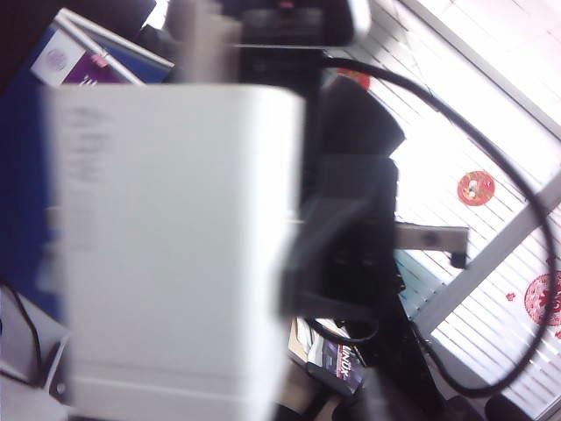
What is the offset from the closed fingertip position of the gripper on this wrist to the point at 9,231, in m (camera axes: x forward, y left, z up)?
(0.649, 0.510, 0.000)

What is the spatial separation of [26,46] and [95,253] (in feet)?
1.632

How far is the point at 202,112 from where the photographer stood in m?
0.062

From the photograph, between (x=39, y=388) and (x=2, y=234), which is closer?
(x=39, y=388)

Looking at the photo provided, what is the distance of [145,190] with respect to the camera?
0.213 feet

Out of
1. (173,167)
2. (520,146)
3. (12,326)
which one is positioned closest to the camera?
(173,167)

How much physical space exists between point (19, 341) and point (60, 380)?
11.5cm

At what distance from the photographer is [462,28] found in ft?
5.309

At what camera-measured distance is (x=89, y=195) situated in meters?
0.066

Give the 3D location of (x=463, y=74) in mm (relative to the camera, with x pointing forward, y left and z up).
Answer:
(1607, -703, 548)

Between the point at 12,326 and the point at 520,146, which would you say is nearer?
the point at 12,326

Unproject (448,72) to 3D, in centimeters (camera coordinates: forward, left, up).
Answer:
(161.6, -64.7, 56.2)

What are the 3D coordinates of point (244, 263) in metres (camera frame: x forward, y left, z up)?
(0.066, 0.007, -0.009)

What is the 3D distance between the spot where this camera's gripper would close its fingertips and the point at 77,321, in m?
0.041

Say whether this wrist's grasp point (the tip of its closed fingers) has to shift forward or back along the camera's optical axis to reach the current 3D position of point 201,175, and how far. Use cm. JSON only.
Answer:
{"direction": "back", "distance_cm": 3.1}

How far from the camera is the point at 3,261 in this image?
2.475 ft

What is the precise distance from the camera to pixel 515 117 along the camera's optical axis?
5.233 feet

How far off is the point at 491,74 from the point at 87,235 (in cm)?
182.8

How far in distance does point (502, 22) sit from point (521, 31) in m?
0.082

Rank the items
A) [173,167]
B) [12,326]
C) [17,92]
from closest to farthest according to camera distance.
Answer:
[173,167]
[17,92]
[12,326]

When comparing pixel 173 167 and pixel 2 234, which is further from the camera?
pixel 2 234

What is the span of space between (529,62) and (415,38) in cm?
47.6

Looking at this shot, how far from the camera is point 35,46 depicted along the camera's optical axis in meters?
0.460

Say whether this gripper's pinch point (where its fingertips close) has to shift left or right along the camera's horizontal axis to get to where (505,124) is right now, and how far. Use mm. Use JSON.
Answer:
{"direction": "right", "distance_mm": 878}

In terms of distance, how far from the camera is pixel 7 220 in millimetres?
741

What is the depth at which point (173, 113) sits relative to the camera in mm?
63
